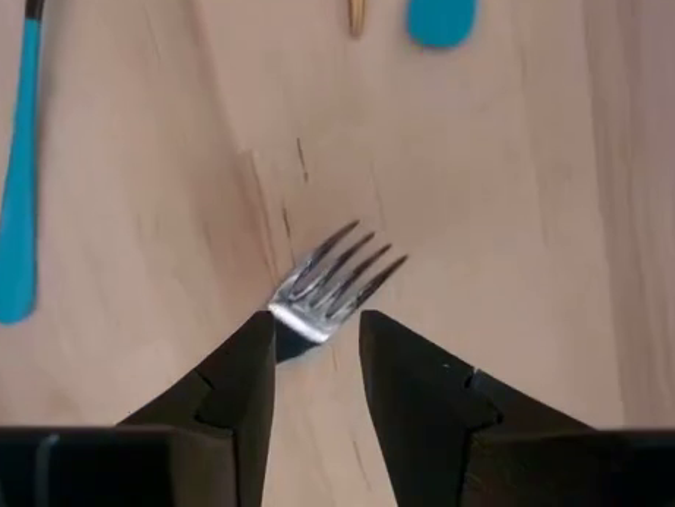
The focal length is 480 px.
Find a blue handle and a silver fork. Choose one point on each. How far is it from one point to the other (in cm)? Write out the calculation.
Blue handle: at (8, 296), depth ≈ 18.2 cm
Silver fork: at (317, 301), depth ≈ 16.8 cm
Difference in the image plane ≈ 11.7 cm
Depth difference = 18.2 - 16.8 = 1.4 cm
Straight-line distance = sqrt(difference in the image plane^2 + depth difference^2) = sqrt(11.7^2 + 1.4^2) = 11.8 cm
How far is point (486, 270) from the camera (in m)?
0.16
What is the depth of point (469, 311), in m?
0.16
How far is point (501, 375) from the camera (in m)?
0.17
